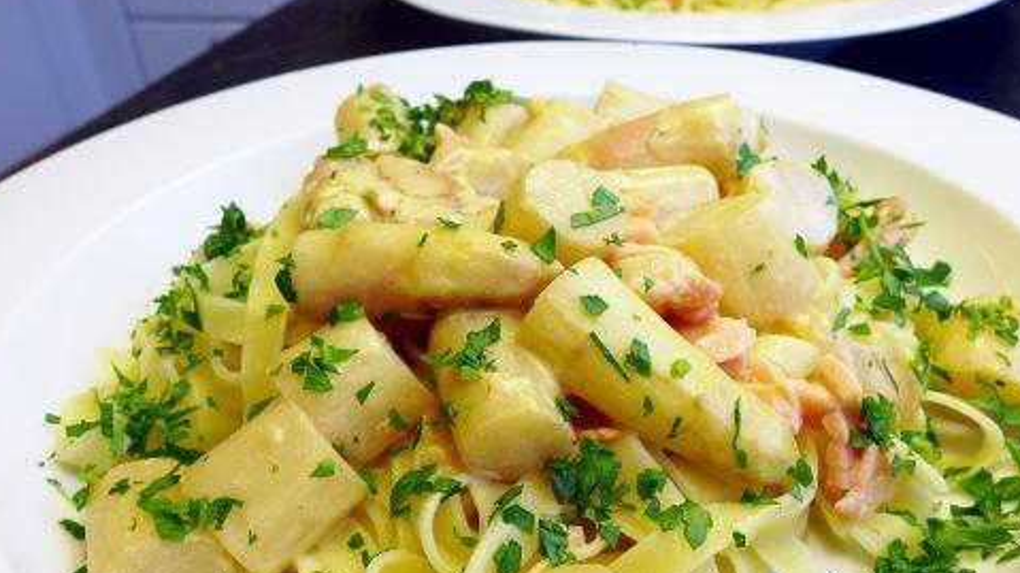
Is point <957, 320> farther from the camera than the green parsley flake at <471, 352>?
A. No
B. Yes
B. Yes

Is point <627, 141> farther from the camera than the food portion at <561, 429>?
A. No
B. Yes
B. Yes

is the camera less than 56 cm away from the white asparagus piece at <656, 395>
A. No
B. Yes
B. Yes

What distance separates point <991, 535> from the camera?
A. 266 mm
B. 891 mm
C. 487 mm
A. 266 mm

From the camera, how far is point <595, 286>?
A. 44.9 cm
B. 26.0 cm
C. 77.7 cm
B. 26.0 cm

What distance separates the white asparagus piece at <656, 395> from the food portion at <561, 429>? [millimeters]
17 mm

